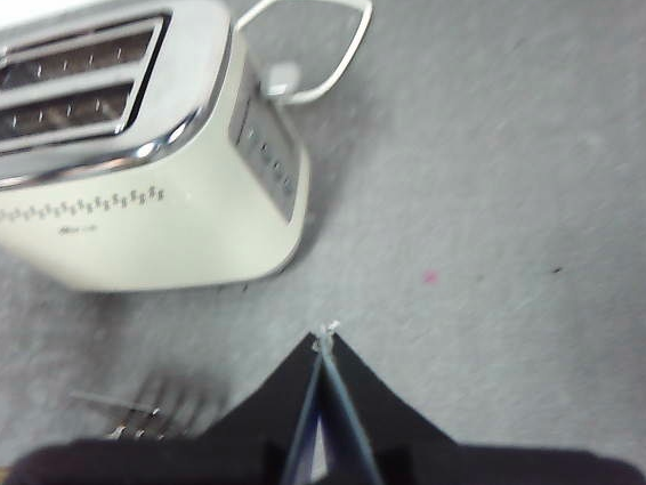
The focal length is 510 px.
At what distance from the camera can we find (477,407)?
0.340 m

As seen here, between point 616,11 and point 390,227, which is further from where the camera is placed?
point 616,11

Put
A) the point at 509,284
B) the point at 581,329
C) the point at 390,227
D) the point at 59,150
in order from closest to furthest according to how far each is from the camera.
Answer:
the point at 59,150 → the point at 581,329 → the point at 509,284 → the point at 390,227

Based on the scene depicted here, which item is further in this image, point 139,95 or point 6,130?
point 6,130

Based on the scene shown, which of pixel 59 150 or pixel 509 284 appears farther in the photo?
pixel 509 284

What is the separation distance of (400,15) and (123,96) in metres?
0.349

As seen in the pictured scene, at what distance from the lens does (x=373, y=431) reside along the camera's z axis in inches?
3.28

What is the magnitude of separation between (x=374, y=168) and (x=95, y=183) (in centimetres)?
24.3

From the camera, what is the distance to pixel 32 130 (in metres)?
0.367

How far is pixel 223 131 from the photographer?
31.9cm

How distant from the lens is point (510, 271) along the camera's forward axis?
0.380m

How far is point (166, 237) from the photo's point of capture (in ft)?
1.194

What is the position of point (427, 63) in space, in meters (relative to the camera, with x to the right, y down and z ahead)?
(0.104, -0.179, 0.514)

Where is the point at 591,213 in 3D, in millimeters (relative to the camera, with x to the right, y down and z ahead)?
(200, -21, 382)

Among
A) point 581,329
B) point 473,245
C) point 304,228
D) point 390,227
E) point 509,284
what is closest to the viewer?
point 581,329

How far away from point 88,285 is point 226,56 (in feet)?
0.821

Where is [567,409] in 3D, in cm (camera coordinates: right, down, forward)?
(15.4, 10.5, 32.3)

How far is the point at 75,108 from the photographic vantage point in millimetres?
353

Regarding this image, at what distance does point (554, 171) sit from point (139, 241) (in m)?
0.322

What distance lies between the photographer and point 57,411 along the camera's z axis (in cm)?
44.4

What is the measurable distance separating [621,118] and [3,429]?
0.582 m

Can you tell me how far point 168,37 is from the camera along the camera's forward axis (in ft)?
1.118

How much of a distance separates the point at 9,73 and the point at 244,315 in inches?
10.06
